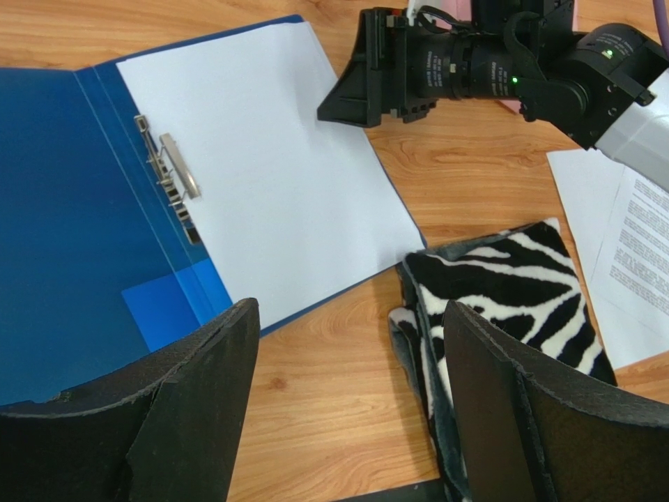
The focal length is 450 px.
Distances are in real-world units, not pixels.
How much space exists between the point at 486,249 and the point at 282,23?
352 millimetres

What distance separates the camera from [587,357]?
0.502 m

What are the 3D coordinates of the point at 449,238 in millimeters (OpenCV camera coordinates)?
(136, -14, 530)

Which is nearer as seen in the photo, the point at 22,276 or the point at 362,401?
the point at 22,276

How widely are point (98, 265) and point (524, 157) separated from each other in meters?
0.516

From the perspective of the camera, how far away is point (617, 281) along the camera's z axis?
58.9 cm

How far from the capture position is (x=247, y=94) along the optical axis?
49.5 centimetres

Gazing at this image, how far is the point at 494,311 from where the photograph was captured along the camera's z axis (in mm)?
462

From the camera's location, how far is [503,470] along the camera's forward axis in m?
0.089

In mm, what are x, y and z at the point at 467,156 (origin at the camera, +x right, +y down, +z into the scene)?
(168, -119, 563)

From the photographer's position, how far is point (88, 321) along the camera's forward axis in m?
0.406

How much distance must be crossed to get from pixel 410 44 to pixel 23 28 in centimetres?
37.2

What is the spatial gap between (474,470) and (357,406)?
361mm

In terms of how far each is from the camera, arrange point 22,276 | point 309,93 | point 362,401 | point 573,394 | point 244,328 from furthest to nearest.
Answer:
point 309,93 > point 362,401 > point 22,276 > point 244,328 > point 573,394

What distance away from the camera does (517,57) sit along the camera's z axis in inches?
13.34

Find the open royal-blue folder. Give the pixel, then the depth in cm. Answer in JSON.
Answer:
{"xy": [5, 209], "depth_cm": 40.8}

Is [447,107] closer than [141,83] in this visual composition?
No

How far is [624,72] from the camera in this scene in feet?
1.017
